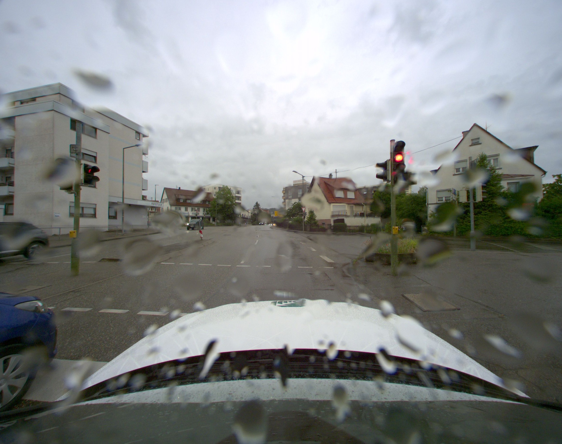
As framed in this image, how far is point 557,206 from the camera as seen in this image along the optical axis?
52.6 ft

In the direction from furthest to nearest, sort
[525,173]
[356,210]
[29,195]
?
1. [356,210]
2. [29,195]
3. [525,173]

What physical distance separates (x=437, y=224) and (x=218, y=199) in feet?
210

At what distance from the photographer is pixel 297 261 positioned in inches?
311

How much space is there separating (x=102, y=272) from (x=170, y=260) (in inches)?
87.3

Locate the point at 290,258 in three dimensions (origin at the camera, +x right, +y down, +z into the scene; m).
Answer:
(0.22, 1.53, 8.66)

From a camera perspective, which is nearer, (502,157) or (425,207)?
(502,157)

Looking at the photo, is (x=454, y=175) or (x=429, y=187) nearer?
(x=454, y=175)

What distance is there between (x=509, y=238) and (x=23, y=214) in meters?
43.6

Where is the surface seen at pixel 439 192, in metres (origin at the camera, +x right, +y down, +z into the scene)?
(16.94, -3.07, 23.00)

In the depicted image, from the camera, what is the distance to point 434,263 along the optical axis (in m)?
6.52

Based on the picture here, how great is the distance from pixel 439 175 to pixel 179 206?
234ft

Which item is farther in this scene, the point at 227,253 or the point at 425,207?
the point at 425,207

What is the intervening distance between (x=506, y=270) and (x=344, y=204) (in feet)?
94.9

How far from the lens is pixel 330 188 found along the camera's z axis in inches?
1357

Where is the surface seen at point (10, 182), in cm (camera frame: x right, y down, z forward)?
(-2716, -377, 2079)

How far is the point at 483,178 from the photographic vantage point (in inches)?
729

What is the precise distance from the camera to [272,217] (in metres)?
62.6

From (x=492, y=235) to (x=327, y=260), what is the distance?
61.7 ft

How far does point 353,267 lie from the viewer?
6.57 metres

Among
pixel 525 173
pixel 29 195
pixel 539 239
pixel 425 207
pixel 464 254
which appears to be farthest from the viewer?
pixel 425 207

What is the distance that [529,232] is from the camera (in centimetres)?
1653

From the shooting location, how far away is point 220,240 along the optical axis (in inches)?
601
